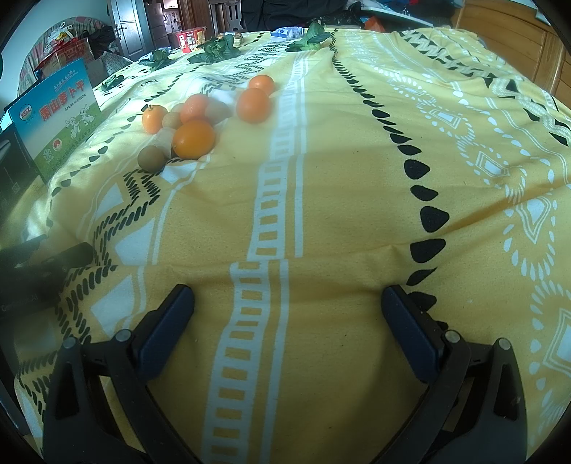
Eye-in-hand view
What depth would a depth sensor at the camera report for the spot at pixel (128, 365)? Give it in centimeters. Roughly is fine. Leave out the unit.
5
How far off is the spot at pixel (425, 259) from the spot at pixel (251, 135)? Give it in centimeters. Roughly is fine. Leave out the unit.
16
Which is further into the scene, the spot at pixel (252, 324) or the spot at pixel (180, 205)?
spot at pixel (180, 205)
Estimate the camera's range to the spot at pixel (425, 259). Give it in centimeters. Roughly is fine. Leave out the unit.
10
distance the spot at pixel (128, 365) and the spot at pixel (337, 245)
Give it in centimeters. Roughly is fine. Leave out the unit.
10
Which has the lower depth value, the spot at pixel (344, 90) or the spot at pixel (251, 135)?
spot at pixel (251, 135)
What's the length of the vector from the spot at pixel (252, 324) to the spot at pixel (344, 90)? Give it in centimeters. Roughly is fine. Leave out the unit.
28
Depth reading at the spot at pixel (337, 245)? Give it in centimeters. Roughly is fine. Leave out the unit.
10
